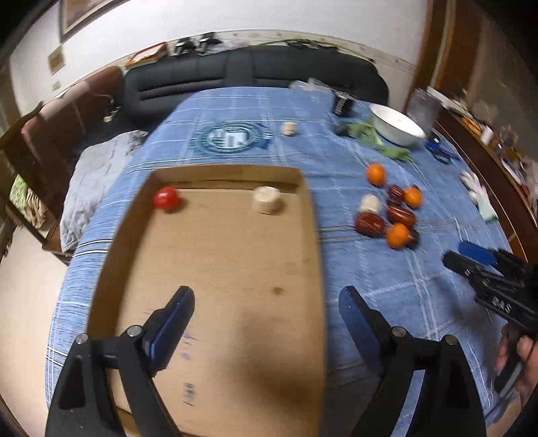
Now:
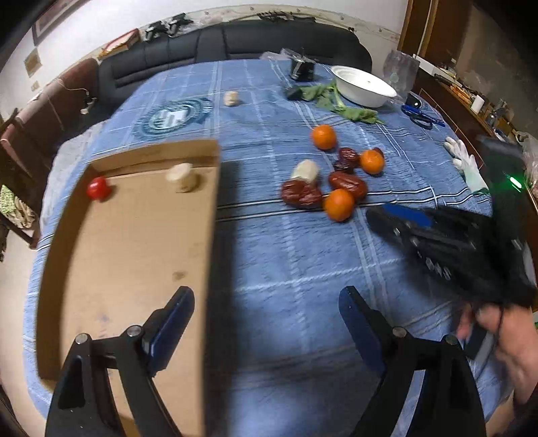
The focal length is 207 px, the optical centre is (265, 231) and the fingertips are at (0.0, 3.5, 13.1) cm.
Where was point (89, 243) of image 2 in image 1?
[157, 254]
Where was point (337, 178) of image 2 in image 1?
[394, 212]
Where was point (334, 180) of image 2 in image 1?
[393, 214]
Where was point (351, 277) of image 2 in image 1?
[407, 290]
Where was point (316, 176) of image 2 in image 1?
[379, 210]
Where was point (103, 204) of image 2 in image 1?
[171, 215]
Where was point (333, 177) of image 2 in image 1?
[393, 211]
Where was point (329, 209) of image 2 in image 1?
[392, 238]
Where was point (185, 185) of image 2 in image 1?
[273, 208]
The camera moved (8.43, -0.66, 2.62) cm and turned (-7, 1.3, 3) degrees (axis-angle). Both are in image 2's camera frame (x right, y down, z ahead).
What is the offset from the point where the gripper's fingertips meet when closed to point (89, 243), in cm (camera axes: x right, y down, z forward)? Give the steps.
Same point in image 1: (157, 254)
Lens distortion: too large to triangulate
Depth by eye ≈ 17.7 cm
Right of the camera ≈ -20.6 cm
Down from the camera ≈ 1.4 cm
From the fingertips = (right, down, depth) − fingertips = (-20.6, 1.4, 17.7) − (0.0, 3.5, 13.1) = (-20.6, -2.1, 4.6) cm
Between the fingers? no
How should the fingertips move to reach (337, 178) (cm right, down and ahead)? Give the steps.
Same point in image 1: (394, 212)
Lens distortion: too large to triangulate
Depth by eye ≈ 20.4 cm
Right of the camera ≈ 7.6 cm
Down from the camera ≈ -5.6 cm
From the fingertips = (right, down, depth) − fingertips = (7.6, -5.6, 20.4) − (0.0, 3.5, 13.1) = (7.6, -9.1, 7.3) cm
Between the fingers? no
